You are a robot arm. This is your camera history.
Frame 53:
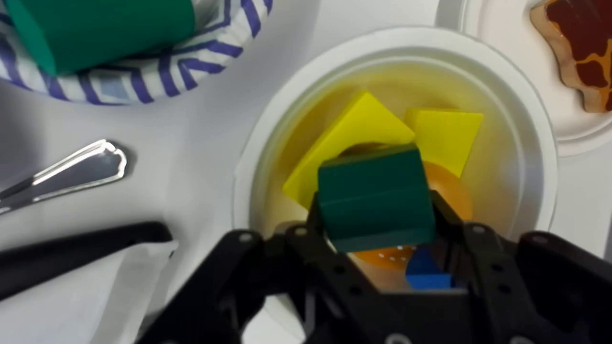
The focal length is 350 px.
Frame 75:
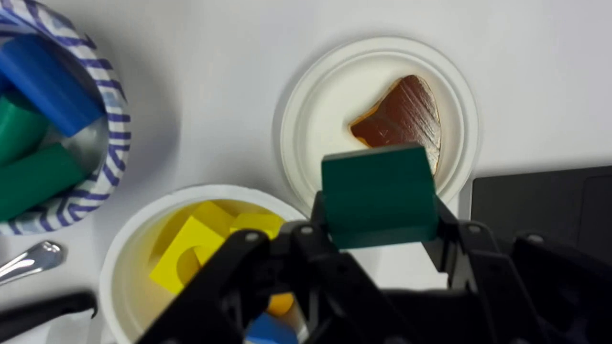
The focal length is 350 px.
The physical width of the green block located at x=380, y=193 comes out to 0.044 meters.
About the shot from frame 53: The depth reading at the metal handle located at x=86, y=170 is 0.184 meters.
